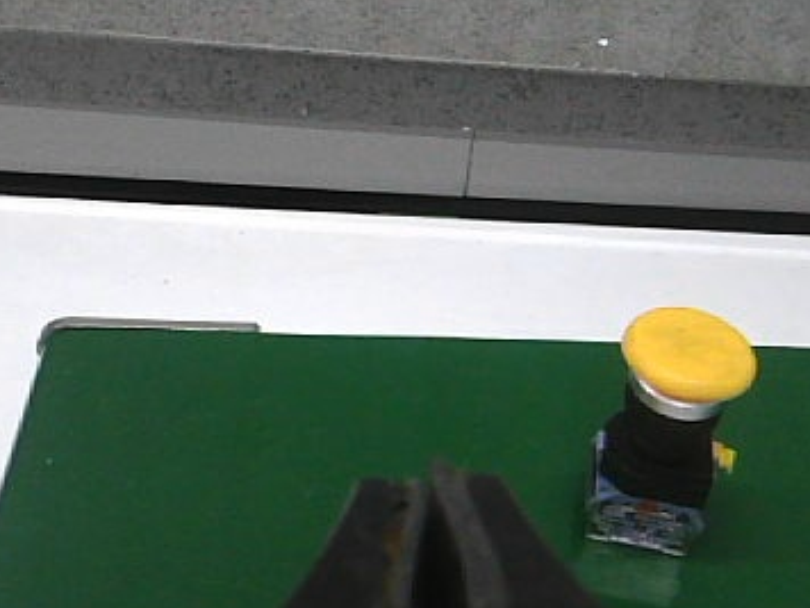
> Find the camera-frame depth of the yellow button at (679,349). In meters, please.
approx. 0.315m
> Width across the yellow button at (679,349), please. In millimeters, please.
approx. 36mm
